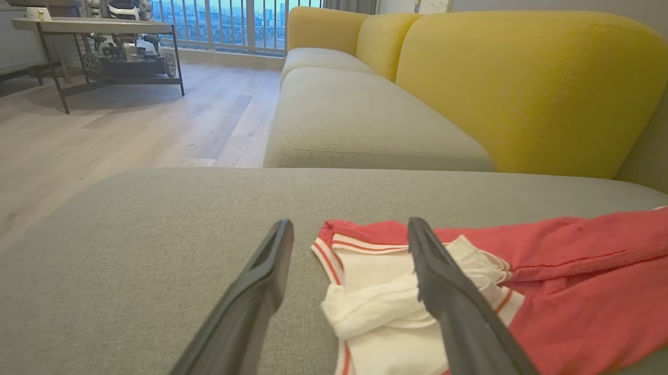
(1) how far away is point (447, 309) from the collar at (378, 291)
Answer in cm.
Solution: 15.8 centimetres.
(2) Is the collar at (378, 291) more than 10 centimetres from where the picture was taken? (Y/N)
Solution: Y.
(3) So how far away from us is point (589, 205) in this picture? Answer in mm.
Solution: 405 millimetres.
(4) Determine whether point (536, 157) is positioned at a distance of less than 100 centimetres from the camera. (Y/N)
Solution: Y.
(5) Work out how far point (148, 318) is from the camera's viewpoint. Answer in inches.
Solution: 8.2 inches.
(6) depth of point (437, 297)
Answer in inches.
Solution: 3.0 inches.
